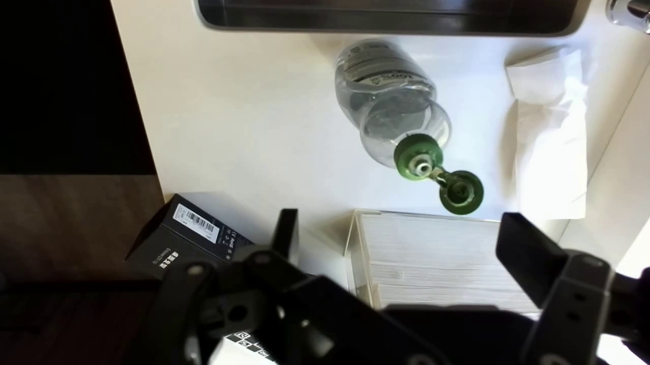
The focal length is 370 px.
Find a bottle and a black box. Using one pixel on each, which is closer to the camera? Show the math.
Bottle: pixel (396, 114), depth ~ 25.3 cm
Black box: pixel (184, 236), depth ~ 46.2 cm
Comparison: 25.3 < 46.2
Closer: bottle
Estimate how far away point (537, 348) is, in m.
0.072
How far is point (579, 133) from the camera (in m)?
0.435
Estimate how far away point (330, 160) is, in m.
0.487
